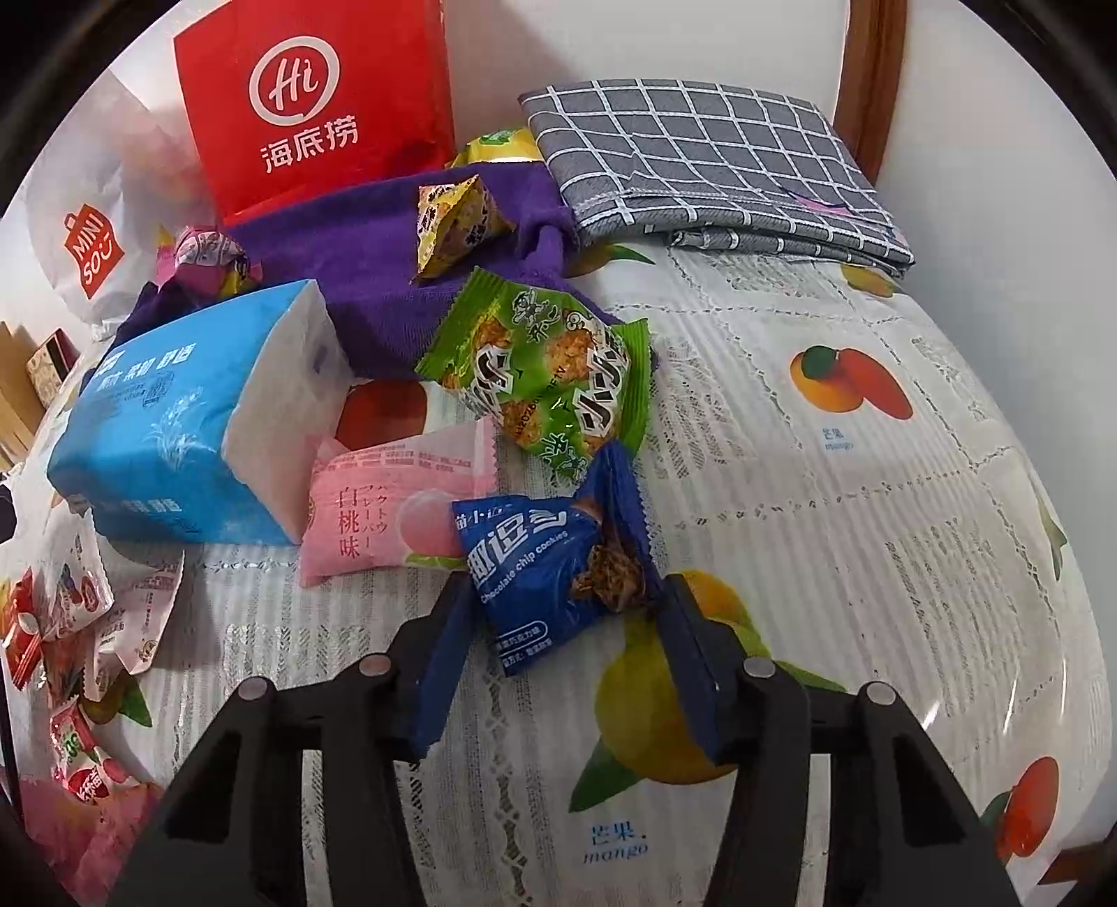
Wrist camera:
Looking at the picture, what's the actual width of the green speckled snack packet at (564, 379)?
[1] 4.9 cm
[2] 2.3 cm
1
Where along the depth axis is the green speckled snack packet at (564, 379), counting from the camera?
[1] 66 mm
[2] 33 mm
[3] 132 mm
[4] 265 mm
3
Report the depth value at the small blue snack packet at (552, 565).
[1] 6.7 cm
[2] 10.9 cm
2
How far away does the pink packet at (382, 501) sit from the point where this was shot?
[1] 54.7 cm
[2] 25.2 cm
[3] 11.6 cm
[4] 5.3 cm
3
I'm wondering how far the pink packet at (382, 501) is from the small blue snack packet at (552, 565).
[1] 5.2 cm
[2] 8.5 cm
1
